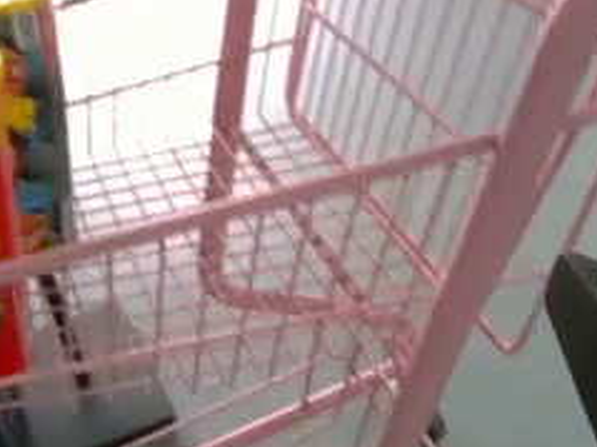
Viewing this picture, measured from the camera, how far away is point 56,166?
56.9 centimetres

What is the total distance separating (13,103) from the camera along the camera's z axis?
0.528 metres

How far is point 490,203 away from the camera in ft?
1.466

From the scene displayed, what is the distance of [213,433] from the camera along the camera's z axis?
1251 mm

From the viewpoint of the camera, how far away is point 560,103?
416 mm

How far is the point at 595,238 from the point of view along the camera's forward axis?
5.196 ft

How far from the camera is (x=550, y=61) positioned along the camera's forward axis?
405 mm

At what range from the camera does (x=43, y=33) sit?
51.6cm

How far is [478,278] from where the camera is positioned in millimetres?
476
